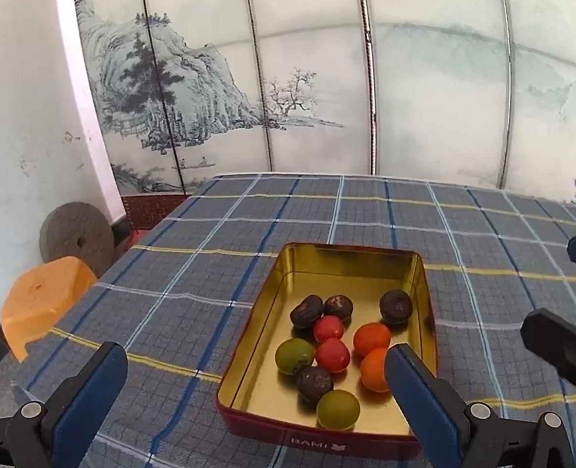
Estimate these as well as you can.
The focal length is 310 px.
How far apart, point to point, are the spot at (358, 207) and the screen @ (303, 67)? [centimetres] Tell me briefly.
I get 71.4 cm.
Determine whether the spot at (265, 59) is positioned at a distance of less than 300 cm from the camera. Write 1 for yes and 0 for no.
1
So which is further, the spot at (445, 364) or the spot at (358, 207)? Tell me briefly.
The spot at (358, 207), I'd say.
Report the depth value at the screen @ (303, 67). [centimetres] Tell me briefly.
100.8 cm, roughly.
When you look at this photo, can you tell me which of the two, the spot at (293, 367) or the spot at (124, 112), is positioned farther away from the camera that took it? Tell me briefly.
The spot at (124, 112).
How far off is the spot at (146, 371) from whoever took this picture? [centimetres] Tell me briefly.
27.8 cm, roughly.
